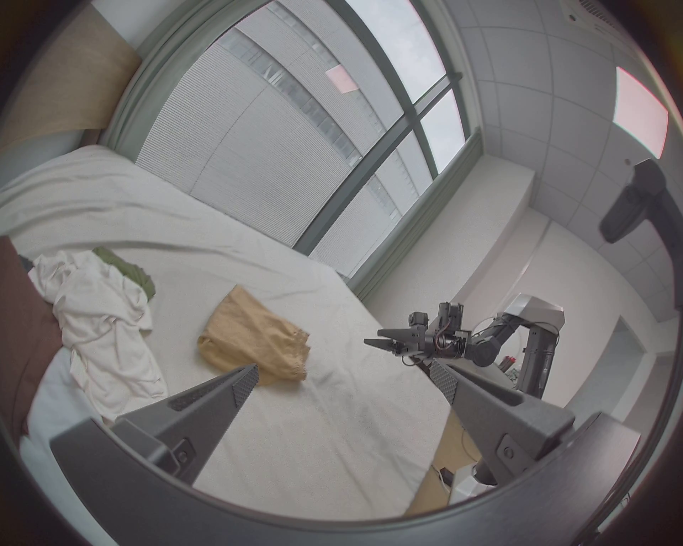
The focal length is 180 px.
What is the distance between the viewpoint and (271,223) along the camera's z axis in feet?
4.315

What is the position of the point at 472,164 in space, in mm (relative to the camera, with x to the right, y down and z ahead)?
(1724, -1426, 1862)

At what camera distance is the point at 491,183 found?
5.732 ft

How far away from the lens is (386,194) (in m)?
1.665

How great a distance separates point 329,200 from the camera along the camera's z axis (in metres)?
1.488

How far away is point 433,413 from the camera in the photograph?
65.8cm

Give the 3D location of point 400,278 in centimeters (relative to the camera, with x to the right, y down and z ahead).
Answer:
(71.1, 6.4, 211.7)

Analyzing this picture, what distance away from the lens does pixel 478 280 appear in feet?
6.756

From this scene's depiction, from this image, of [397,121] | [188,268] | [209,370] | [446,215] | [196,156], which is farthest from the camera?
[446,215]

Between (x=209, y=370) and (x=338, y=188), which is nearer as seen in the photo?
(x=209, y=370)

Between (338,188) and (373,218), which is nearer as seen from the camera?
(338,188)

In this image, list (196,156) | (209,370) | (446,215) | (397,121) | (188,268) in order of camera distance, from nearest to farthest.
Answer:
(209,370) → (188,268) → (196,156) → (397,121) → (446,215)

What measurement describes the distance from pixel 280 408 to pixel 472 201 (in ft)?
8.435

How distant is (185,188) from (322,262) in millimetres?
1245

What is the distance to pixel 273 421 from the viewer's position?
0.279 metres

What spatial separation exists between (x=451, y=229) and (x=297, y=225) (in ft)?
5.638

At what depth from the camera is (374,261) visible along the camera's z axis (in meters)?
1.931

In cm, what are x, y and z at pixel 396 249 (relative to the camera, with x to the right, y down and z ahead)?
(61.4, -26.6, 198.0)

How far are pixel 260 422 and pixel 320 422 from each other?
141 millimetres

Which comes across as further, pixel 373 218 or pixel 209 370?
pixel 373 218

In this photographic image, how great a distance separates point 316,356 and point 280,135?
4.150 feet

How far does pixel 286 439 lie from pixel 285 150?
4.630 feet

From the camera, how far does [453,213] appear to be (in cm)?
195.0
